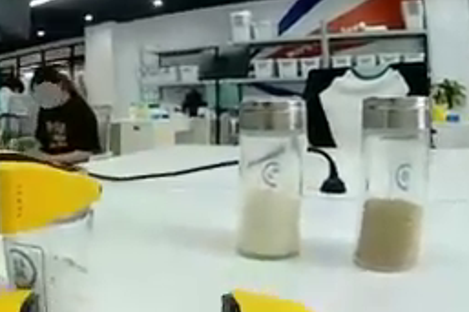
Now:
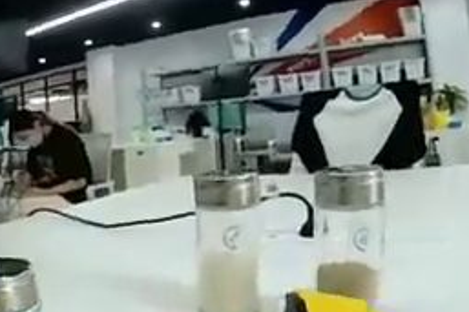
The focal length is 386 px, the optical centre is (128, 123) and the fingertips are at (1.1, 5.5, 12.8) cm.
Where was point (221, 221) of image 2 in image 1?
[262, 154]
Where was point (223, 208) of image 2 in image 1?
[270, 133]
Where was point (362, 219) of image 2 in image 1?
[406, 153]
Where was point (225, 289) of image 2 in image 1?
[267, 226]
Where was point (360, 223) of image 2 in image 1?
[403, 158]
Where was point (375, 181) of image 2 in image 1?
[422, 106]
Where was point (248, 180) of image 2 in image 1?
[297, 105]
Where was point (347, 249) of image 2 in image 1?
[388, 187]
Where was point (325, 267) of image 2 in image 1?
[372, 203]
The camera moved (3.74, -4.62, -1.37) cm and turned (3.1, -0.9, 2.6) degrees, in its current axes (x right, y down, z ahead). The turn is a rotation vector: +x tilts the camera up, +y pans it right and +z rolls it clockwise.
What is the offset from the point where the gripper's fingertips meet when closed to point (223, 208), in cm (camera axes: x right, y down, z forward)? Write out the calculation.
In image 1: (270, 133)
Lens distortion: small
Without the rotation = (270, 133) rotated by (-3.1, 0.9, -2.6) degrees = (278, 147)
Shift in y = 147 - 208 = -61 px
Pixels from centre = 147 - 123 = 24 px
Depth = (focal length * move down - pixels from centre * move ahead) / shift = (386 * (-4.62) - 24 * (-1.37)) / (-61) = (-1783.32 - (-32.88)) / (-61) = -1750.44 / (-61) = 28.7 cm
Right of the camera ≈ 7.3 cm
Down from the camera ≈ 6.6 cm
Offset = (right, down, depth) - fingertips = (7.3, 6.6, 28.7) - (1.1, 5.5, 12.8) = (6.2, 1.1, 15.9) cm
Between the fingers? no
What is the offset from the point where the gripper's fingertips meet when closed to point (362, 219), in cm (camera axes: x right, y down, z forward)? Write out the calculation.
In image 1: (406, 153)
Lens distortion: too large to triangulate
Depth by eye ≈ 21.9 cm
Right of the camera ≈ 15.7 cm
Down from the camera ≈ 6.5 cm
Offset = (right, down, depth) - fingertips = (15.7, 6.5, 21.9) - (1.1, 5.5, 12.8) = (14.6, 1.0, 9.1) cm
Between the fingers? no
